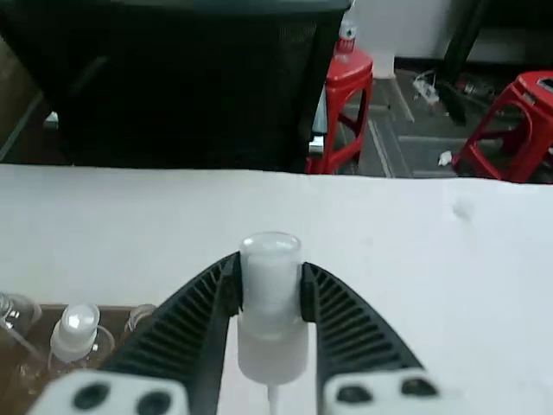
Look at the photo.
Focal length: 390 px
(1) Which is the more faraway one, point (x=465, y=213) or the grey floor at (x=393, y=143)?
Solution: The grey floor at (x=393, y=143)
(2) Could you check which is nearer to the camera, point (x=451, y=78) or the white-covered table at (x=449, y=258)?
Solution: The white-covered table at (x=449, y=258)
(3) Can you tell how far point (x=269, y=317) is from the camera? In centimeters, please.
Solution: 12.9cm
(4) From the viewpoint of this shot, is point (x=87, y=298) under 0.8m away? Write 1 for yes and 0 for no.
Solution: 1
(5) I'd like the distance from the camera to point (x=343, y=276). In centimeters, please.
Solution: 40.7cm
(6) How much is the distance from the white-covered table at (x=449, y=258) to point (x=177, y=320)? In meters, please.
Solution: 0.400m
